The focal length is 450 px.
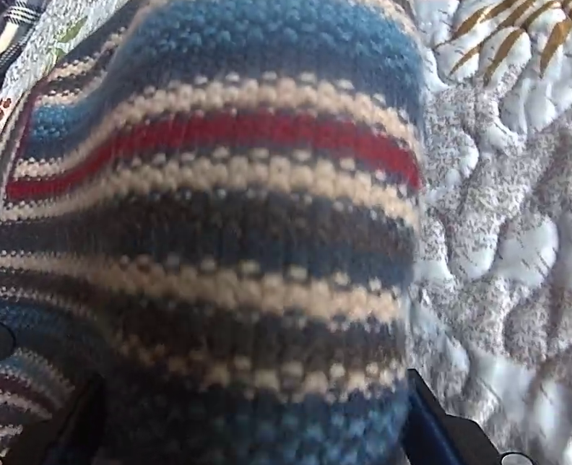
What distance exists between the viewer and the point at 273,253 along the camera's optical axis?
0.08m

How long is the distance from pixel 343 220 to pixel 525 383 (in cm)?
6.8

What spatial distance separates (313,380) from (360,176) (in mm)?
41

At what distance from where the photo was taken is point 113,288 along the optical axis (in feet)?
0.33

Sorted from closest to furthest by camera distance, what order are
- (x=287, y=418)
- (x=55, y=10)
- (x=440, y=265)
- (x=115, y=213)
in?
(x=287, y=418) < (x=115, y=213) < (x=440, y=265) < (x=55, y=10)

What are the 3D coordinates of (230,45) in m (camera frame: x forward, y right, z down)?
(0.096, -0.012, -0.043)

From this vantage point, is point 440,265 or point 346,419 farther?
point 440,265

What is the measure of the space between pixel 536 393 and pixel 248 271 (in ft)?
0.27

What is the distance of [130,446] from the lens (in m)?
0.09

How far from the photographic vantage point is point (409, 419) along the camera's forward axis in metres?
0.10

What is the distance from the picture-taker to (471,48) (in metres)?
0.13

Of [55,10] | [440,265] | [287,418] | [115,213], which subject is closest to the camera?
[287,418]

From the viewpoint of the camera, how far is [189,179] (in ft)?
0.30

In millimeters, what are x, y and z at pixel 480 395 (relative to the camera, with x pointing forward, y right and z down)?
(107, 54, 43)

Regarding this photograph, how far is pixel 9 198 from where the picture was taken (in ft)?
0.62

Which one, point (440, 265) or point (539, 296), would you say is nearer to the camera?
point (539, 296)

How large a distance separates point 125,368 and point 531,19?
156mm

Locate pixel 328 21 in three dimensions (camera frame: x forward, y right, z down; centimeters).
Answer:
(9.5, 1.1, -4.9)

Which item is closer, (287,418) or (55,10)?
(287,418)

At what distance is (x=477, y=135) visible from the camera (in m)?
0.13

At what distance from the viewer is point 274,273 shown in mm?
83

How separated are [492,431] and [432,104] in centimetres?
10.2
